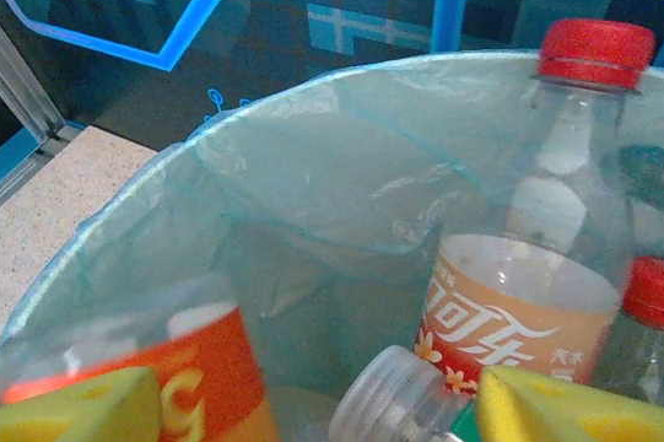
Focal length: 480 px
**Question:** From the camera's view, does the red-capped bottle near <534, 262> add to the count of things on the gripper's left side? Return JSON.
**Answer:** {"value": "no"}

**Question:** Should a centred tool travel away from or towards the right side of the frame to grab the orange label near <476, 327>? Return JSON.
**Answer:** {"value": "towards"}

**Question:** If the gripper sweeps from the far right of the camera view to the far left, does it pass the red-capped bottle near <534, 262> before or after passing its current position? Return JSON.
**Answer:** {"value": "before"}

